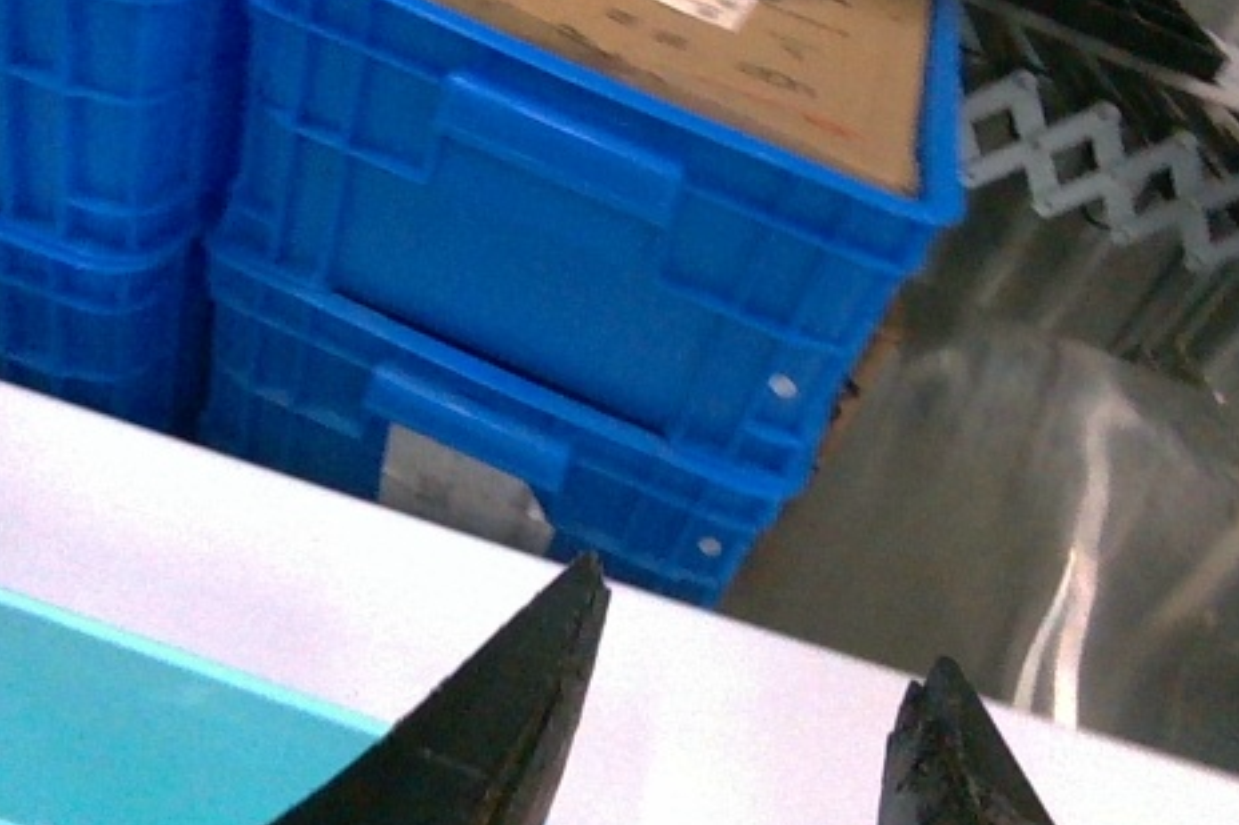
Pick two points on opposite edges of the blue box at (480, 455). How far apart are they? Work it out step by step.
Real span ≈ 28.0 cm
Edge pixels: (214, 341), (737, 565)
Apparent span = √((737 - 214)² + (565 - 341)²) = 569 px
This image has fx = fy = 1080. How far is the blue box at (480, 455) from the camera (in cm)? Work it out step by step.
Distance = focal length × real span / apparent span = 1080 × 28.0 / 569 = 53.1 cm
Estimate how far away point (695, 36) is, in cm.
52.9
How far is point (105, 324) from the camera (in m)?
0.484
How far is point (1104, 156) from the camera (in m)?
1.186
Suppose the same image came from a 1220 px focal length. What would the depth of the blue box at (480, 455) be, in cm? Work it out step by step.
Distance = focal length × real span / apparent span = 1220 × 28.0 / 569 = 60.0 cm
